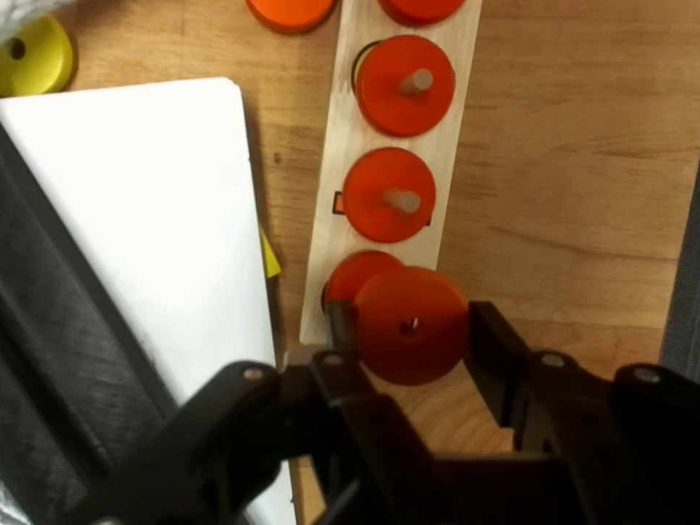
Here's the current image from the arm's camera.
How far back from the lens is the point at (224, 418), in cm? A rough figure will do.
In this image, the depth of the point at (224, 418) is roughly 10 centimeters.
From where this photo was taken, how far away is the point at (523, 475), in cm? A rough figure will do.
Measured from the camera, the point at (523, 475) is 9 centimeters away.
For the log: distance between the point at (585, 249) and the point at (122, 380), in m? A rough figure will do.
The point at (585, 249) and the point at (122, 380) are 0.20 meters apart.
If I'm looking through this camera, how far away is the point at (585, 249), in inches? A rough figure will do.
Relative to the camera, the point at (585, 249) sits at a depth of 10 inches.
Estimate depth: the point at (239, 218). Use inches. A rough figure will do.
The range from the camera to the point at (239, 218) is 8 inches.
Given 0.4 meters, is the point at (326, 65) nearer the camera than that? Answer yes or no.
yes
